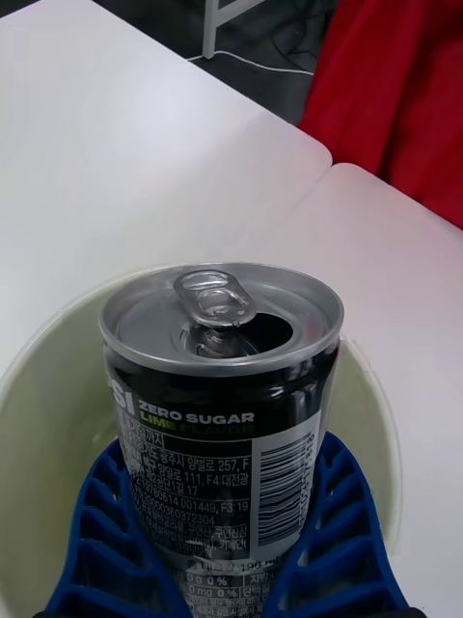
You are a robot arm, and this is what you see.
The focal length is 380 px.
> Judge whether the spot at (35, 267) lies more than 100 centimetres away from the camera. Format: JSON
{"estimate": false}
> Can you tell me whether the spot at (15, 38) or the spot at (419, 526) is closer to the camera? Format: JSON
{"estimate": "spot at (419, 526)"}
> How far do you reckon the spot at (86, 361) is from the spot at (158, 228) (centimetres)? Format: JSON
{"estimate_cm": 29.7}
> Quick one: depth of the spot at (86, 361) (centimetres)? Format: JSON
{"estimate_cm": 24.4}
